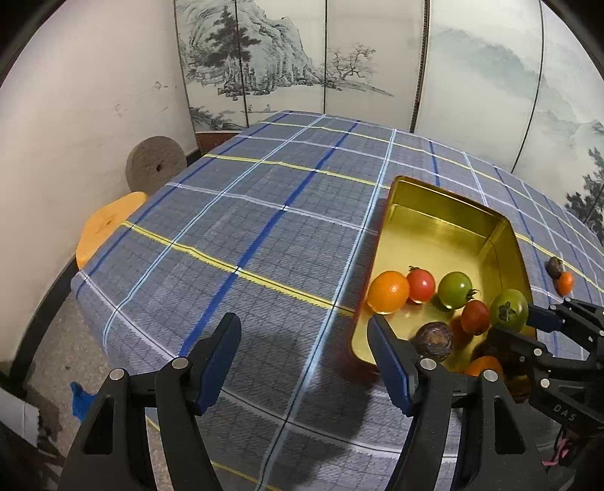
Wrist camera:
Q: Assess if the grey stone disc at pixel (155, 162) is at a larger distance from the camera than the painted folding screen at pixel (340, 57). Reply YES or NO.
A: YES
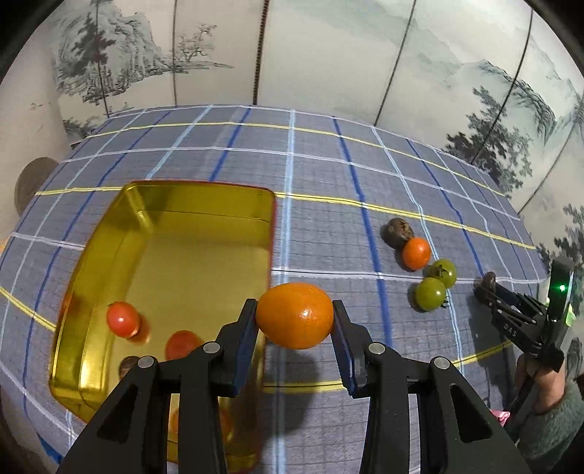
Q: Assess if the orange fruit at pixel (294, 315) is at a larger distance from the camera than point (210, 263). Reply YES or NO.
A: NO
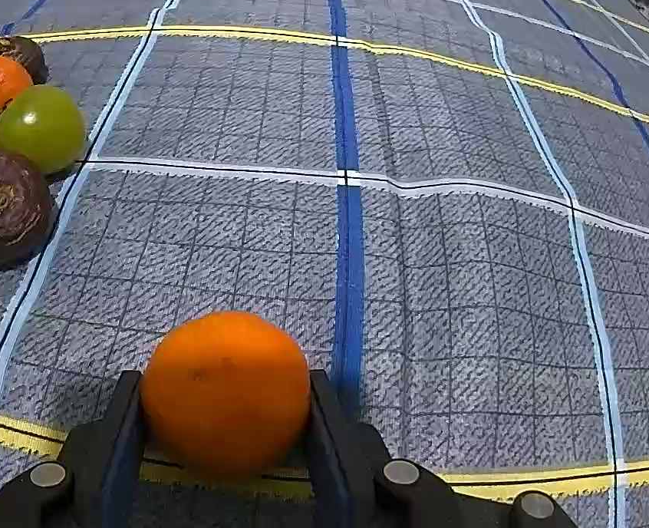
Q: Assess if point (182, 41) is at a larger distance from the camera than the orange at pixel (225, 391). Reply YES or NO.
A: YES
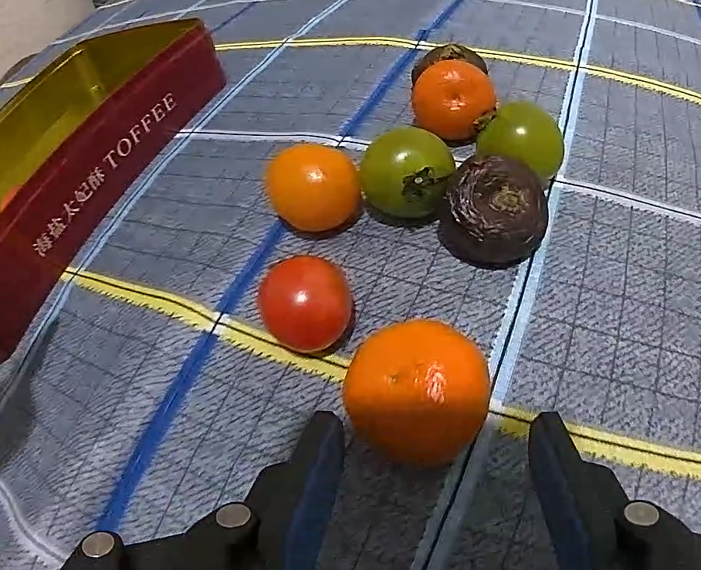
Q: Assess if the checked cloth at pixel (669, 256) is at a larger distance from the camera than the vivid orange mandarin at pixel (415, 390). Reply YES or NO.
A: YES
